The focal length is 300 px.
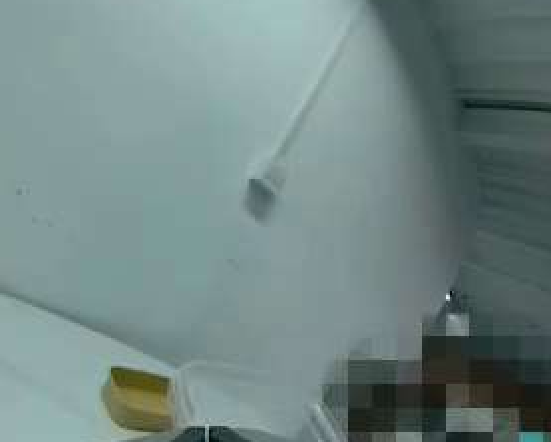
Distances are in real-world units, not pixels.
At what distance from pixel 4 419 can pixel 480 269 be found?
3.857 meters

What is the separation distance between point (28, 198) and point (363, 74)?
110.9 cm

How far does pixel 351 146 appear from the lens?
42.95 inches

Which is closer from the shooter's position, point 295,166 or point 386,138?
point 295,166

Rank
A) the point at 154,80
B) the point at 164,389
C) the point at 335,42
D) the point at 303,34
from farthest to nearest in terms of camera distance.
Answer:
1. the point at 335,42
2. the point at 303,34
3. the point at 154,80
4. the point at 164,389

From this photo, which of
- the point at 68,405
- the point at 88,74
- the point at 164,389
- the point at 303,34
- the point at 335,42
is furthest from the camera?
the point at 335,42

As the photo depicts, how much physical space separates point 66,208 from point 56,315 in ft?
0.812

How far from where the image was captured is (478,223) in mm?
2257

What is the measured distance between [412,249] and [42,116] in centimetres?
160.7

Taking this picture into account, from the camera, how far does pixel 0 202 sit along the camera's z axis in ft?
1.481

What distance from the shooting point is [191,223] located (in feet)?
2.423

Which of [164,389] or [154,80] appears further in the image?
[154,80]

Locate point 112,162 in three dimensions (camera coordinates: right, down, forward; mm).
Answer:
(-344, -141, 597)

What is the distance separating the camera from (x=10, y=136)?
45.5 cm

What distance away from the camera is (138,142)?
0.630 m

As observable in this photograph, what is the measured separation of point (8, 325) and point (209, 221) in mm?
524

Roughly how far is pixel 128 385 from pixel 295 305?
2.261 ft

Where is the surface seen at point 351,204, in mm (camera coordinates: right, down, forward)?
(277, -65, 1138)

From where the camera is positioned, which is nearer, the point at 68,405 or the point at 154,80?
the point at 68,405

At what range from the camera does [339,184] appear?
3.534 ft

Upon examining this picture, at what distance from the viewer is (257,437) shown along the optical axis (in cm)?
8.5

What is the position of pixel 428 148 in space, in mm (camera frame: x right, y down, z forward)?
(753, -371, 1489)

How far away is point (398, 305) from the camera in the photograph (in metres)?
1.573
